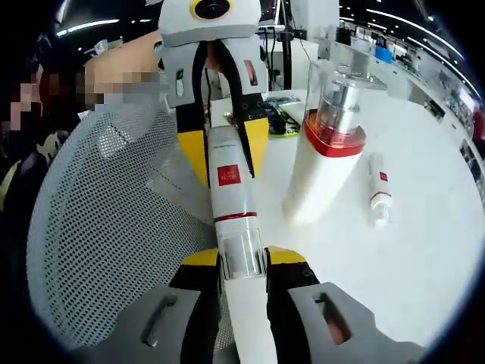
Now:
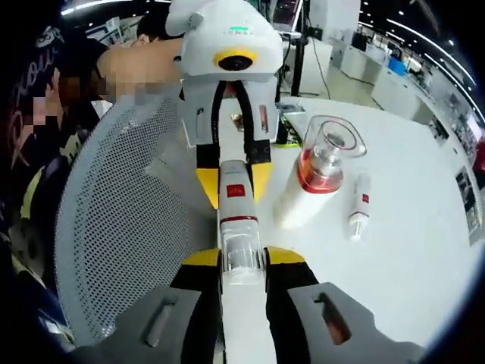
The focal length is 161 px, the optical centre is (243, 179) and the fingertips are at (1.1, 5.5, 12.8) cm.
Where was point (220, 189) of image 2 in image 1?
[210, 169]
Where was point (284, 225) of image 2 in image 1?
[296, 220]
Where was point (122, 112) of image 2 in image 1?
[104, 112]
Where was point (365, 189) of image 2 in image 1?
[380, 168]
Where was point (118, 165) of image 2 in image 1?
[101, 167]
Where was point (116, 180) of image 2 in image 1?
[99, 183]
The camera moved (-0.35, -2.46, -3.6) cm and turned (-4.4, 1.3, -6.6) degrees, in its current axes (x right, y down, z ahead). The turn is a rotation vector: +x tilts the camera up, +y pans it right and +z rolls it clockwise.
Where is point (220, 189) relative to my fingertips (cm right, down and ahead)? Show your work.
Same point in image 1: (210, 169)
Lens distortion: small
Corrected for the turn = (210, 169) rotated by (4.4, -1.3, 6.6) degrees = (208, 152)
Disparity in y = 152 - 189 = -37 px
Pixels from centre = 152 - 179 = -27 px
Depth = (focal length * move down - pixels from centre * move ahead) / disparity = (161 * (-2.46) - (-27) * (-3.6)) / (-37) = (-396.06 - 97.2) / (-37) = -493.26 / (-37) = 13.3 cm
Right of the camera = (x - centre x) * depth / focal length = (220 - 243) * 13.3 / 161 = -1.9 cm
Down from the camera = (y - centre y) * depth / focal length = (189 - 179) * 13.3 / 161 = 0.8 cm
From the fingertips = (right, down, depth) - fingertips = (-1.9, 0.8, 13.3) - (1.1, 5.5, 12.8) = (-3.0, -4.7, 0.5) cm
Is that point where the fingertips would close? no
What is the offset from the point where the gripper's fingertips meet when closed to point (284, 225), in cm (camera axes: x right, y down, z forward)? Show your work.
Same point in image 1: (296, 220)
Lens distortion: small
Corrected for the turn = (296, 220) rotated by (4.4, -1.3, 6.6) degrees = (287, 212)
Disparity in y = 212 - 225 = -13 px
Pixels from centre = 212 - 179 = 33 px
Depth = (focal length * move down - pixels from centre * move ahead) / disparity = (161 * (-2.46) - 33 * (-3.6)) / (-13) = (-396.06 - (-118.8)) / (-13) = -277.26 / (-13) = 21.3 cm
Right of the camera ~ 5.7 cm
Down from the camera ~ 6.5 cm
From the fingertips = (right, down, depth) - fingertips = (5.7, 6.5, 21.3) - (1.1, 5.5, 12.8) = (4.6, 1.0, 8.5) cm
Is that point where the fingertips would close? no
